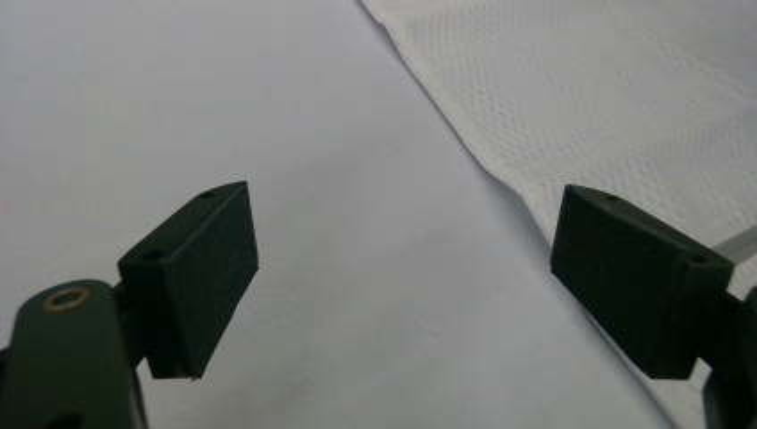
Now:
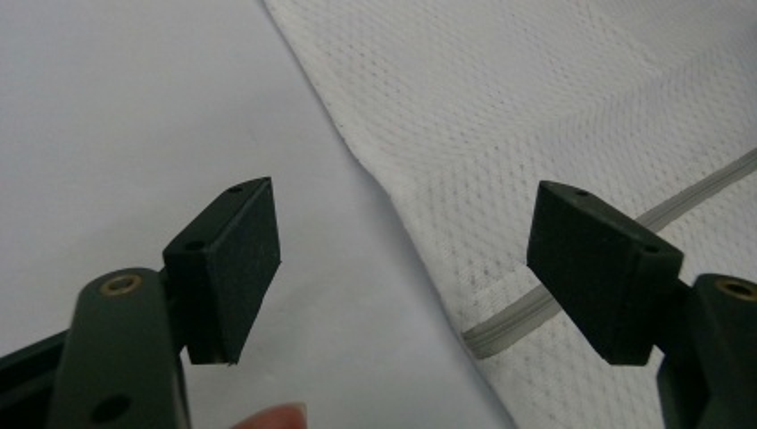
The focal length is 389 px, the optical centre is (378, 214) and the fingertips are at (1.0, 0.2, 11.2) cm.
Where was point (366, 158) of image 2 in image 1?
[496, 170]
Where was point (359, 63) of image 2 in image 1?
[479, 99]
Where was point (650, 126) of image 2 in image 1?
[751, 149]
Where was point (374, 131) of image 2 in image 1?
[497, 151]
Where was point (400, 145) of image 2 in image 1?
[522, 161]
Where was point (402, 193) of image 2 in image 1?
[533, 196]
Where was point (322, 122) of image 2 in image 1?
[454, 143]
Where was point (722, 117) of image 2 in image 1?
out of view
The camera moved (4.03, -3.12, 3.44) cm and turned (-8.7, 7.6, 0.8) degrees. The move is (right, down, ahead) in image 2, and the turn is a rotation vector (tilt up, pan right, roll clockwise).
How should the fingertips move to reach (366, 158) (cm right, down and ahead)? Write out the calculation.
In image 1: (496, 170)
Lens distortion: small
Corrected for the turn = (496, 170) rotated by (8.7, -7.6, -0.8) degrees = (443, 110)
Shift in x = 443 - 366 = 77 px
Pixels from centre = 443 - 378 = 65 px
Depth = (focal length * move right - pixels from centre * move ahead) / shift = (389 * 4.03 - 65 * 3.44) / 77 = (1567.67 - 223.6) / 77 = 1344.07 / 77 = 17.5 cm
Right of the camera = (x - centre x) * depth / focal length = (366 - 378) * 17.5 / 389 = -0.5 cm
Down from the camera = (y - centre y) * depth / focal length = (158 - 214) * 17.5 / 389 = -2.5 cm
From the fingertips = (right, down, depth) - fingertips = (-0.5, -2.5, 17.5) - (1.0, 0.2, 11.2) = (-1.5, -2.7, 6.3) cm
Between the fingers? no
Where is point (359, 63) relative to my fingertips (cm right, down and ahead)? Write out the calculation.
In image 1: (479, 99)
Lens distortion: small
Corrected for the turn = (479, 99) rotated by (8.7, -7.6, -0.8) degrees = (428, 34)
Shift in x = 428 - 359 = 69 px
Pixels from centre = 428 - 378 = 50 px
Depth = (focal length * move right - pixels from centre * move ahead) / shift = (389 * 4.03 - 50 * 3.44) / 69 = (1567.67 - 172) / 69 = 1395.67 / 69 = 20.2 cm
Right of the camera = (x - centre x) * depth / focal length = (359 - 378) * 20.2 / 389 = -1.0 cm
Down from the camera = (y - centre y) * depth / focal length = (63 - 214) * 20.2 / 389 = -7.8 cm
From the fingertips = (right, down, depth) - fingertips = (-1.0, -7.8, 20.2) - (1.0, 0.2, 11.2) = (-2.0, -8.0, 9.0) cm
Between the fingers? no
